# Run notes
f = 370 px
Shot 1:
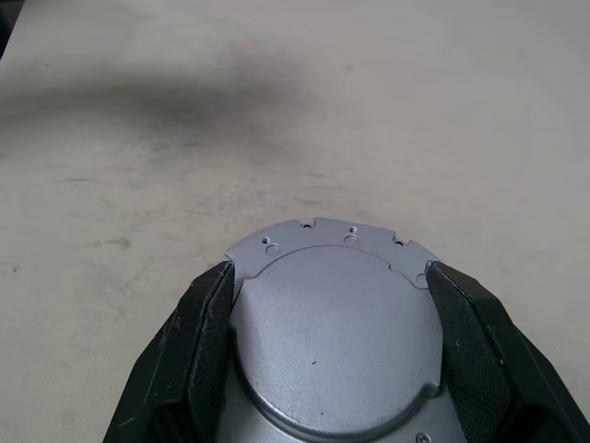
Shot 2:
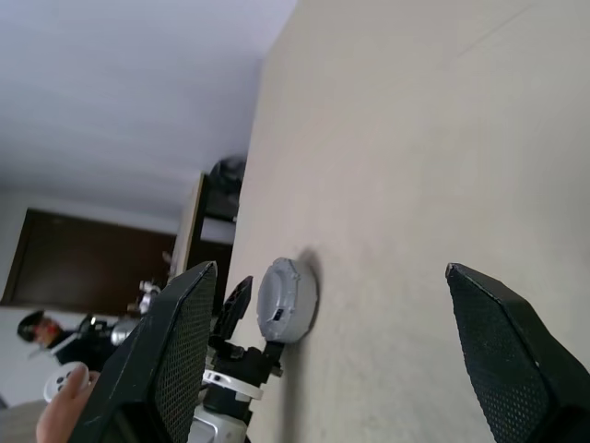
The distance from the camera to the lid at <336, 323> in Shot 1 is 94 mm.
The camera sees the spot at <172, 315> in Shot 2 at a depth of 74 mm.
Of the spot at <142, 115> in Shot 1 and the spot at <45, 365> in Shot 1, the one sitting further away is the spot at <142, 115> in Shot 1.
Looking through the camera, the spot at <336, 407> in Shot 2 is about 301 mm away.
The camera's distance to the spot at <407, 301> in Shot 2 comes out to 248 mm.
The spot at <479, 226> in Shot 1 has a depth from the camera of 150 mm.
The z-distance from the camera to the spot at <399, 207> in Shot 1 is 158 mm.
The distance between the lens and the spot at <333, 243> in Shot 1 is 114 mm.
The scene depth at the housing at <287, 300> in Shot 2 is 365 mm.
